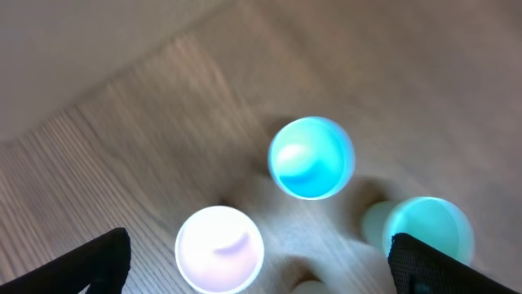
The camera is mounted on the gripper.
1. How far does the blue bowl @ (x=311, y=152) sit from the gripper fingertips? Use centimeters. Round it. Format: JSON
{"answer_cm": 24}
